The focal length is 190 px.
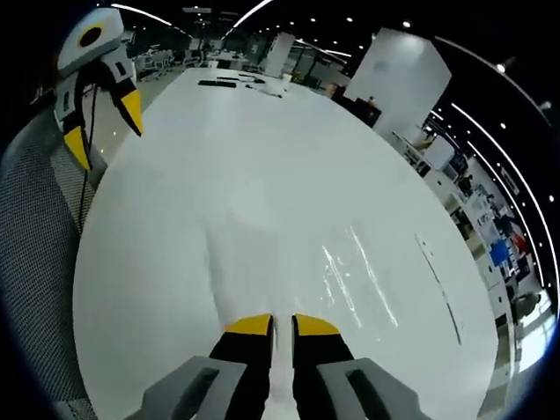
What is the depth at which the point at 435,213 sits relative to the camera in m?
0.533

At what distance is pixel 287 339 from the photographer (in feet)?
0.462

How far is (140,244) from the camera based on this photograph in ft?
0.493

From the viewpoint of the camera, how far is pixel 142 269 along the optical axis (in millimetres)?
135

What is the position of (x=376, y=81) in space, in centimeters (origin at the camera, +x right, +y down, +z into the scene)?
(132.3, -182.7, 187.6)

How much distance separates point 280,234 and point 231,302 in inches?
3.96

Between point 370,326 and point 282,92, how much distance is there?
2.934 ft

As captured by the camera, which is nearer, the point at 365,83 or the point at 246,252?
the point at 246,252

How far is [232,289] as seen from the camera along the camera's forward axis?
6.27 inches

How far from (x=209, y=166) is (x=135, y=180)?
11.5 cm

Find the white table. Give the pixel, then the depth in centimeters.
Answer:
(262,131), 40.2 centimeters

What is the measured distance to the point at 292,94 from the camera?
35.10 inches

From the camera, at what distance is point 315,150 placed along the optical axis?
42.7cm

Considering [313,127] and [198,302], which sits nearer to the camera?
[198,302]

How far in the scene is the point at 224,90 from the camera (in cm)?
58.6

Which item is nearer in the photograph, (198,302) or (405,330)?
(198,302)

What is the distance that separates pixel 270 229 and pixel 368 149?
60.7cm

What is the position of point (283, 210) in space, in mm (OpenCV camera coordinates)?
(4, 1, 250)
